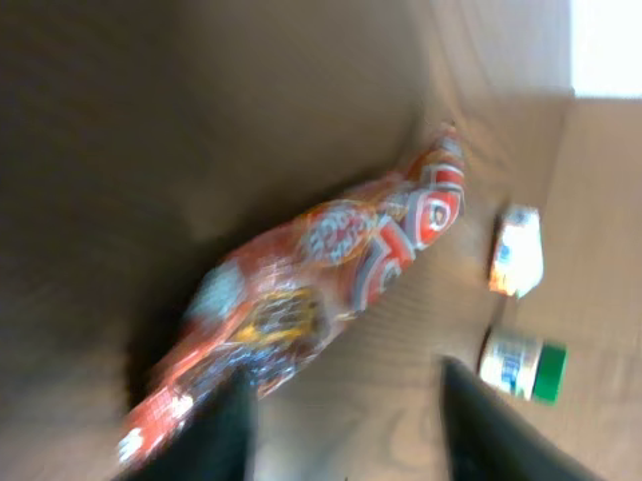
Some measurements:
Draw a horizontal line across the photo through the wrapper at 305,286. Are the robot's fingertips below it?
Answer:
yes
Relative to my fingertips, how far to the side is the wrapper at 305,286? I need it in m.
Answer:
left by 0.010 meters
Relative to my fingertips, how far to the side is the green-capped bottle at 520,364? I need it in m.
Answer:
right by 0.196 meters
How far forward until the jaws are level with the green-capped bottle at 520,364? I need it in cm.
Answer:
30.4 centimeters
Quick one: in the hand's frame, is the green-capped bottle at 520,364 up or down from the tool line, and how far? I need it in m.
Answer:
down by 0.250 meters
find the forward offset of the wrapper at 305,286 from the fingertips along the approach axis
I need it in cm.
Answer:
3.7 centimeters
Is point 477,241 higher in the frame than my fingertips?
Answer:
yes
